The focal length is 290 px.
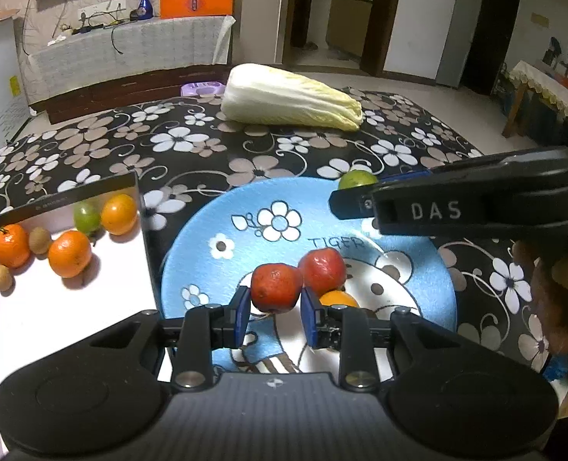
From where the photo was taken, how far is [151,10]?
4.152 feet

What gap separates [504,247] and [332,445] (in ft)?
1.158

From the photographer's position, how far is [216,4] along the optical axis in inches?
47.25

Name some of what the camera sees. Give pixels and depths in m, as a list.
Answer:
- red fruit (276,288): 0.148 m
- black floral cloth (184,138): 0.355 m
- blue round plate (238,223): 0.238 m
- napa cabbage (290,98): 0.357 m
- black-rimmed white tray (64,198): 0.208 m

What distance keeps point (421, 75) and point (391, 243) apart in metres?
3.125

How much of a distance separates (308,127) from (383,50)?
8.146 feet

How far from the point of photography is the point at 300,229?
0.831 ft

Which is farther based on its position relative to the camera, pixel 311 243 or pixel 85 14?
pixel 85 14

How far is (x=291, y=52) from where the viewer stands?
2.531 metres

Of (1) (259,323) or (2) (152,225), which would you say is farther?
(2) (152,225)

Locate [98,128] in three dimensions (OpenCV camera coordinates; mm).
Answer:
(-295, -163, 370)

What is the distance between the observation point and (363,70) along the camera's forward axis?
8.158 ft

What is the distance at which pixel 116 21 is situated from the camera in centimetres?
126.0

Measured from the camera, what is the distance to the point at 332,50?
9.682 feet

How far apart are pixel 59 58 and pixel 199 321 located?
71.81 inches

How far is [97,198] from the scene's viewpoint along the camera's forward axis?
225 millimetres

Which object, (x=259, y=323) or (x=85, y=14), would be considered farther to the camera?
(x=85, y=14)

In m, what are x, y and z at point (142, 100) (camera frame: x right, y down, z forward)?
(-0.848, -0.783, 1.456)
